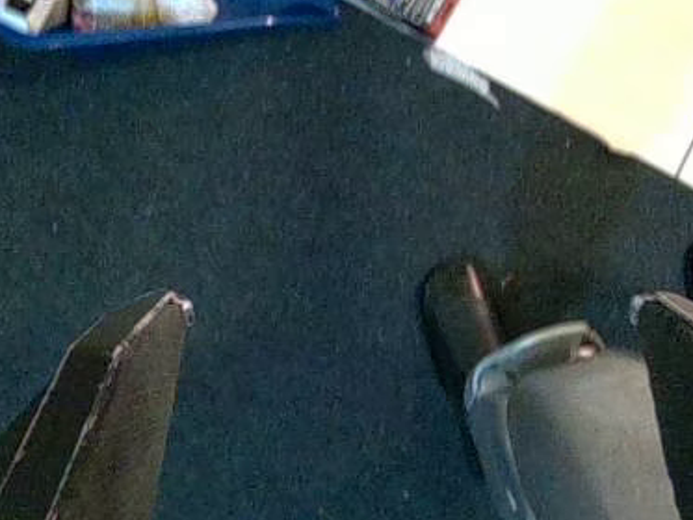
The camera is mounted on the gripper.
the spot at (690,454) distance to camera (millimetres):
92
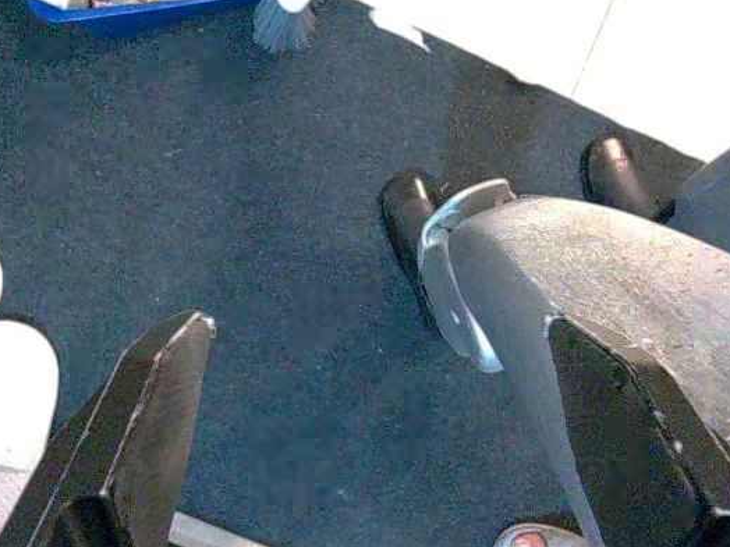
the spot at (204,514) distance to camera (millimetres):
638
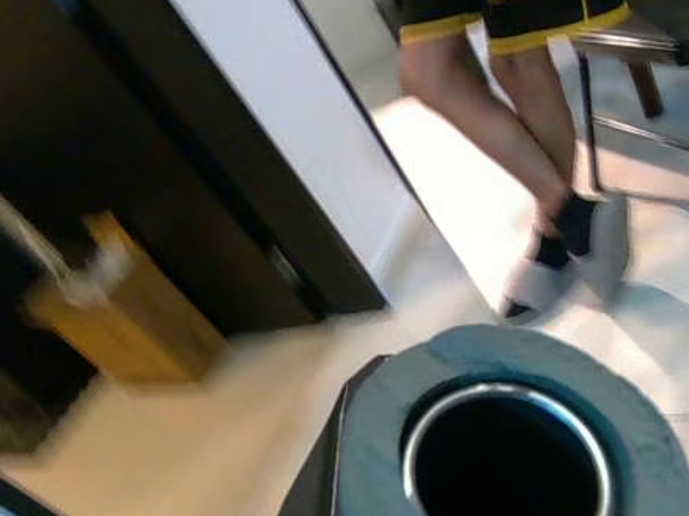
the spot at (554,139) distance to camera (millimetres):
1148
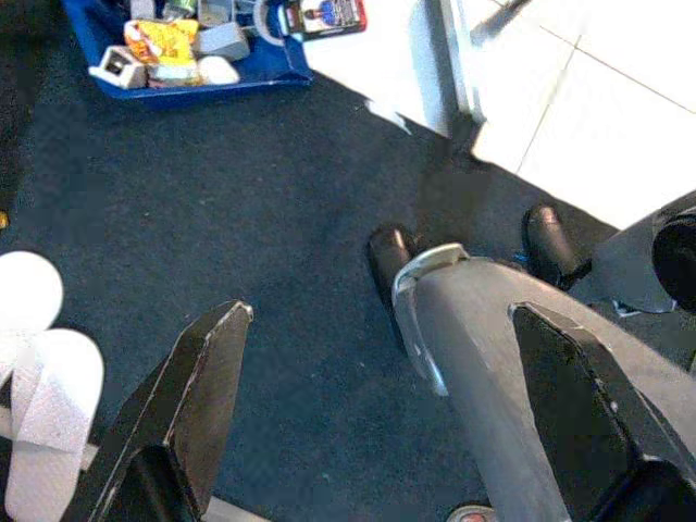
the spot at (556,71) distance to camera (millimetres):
703
